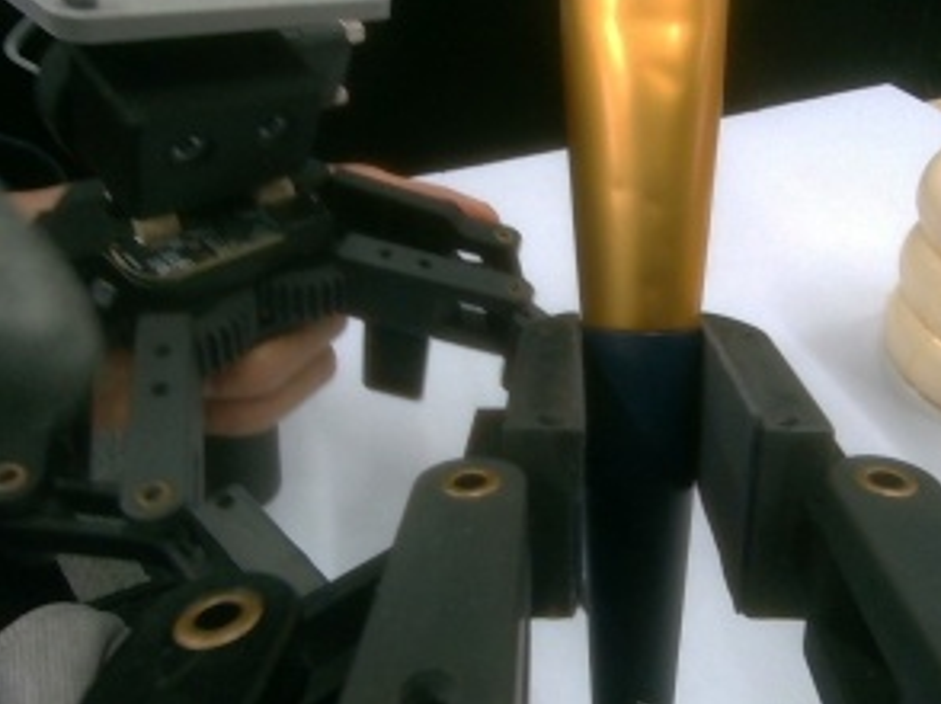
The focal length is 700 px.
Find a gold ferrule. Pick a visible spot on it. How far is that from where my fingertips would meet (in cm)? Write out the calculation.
Where the fingertips would meet: at (627, 363), depth ~ 11.2 cm
Gold ferrule: at (644, 11), depth ~ 7.4 cm
Ahead = object depth - fingertip depth = 7.4 - 11.2 = -3.8 cm
Right of the fingertips ~ -0.1 cm
Down from the fingertips ~ -4.0 cm
Distance = sqrt(ahead**2 + right**2 + down**2) = sqrt((-3.8)**2 + (-0.1)**2 + (-4.0)**2) = 5.5 cm
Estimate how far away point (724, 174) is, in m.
0.46
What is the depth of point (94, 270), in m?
0.14
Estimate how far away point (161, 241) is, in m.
0.15
